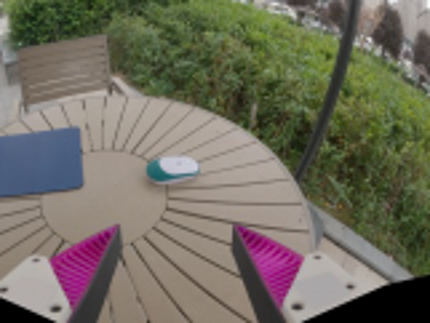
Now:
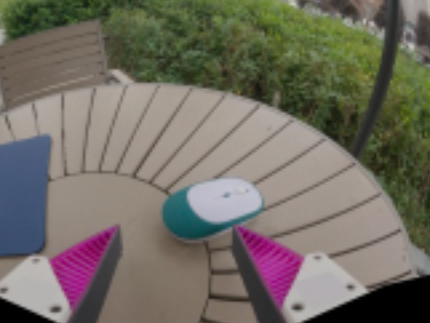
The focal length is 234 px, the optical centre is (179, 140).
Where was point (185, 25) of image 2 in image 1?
[180, 35]
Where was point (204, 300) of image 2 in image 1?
[162, 210]
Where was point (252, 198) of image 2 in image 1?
[192, 166]
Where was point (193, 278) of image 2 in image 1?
[158, 200]
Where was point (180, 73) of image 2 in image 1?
[171, 79]
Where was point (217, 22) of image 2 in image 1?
[209, 36]
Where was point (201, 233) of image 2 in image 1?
[163, 178]
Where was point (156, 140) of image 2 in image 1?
[145, 134]
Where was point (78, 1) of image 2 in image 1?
[83, 3]
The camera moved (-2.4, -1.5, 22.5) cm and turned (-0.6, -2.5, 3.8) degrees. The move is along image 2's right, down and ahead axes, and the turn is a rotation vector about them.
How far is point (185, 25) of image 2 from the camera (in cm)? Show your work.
Same point in image 1: (180, 35)
Lens distortion: too large to triangulate
Depth by eye ≈ 220.7 cm
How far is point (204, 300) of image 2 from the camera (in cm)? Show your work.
Same point in image 1: (162, 210)
Lens distortion: too large to triangulate
Depth by eye ≈ 15.6 cm
